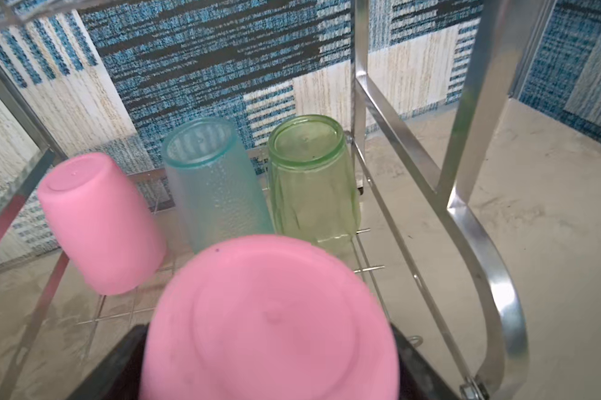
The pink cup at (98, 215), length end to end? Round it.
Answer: 5in
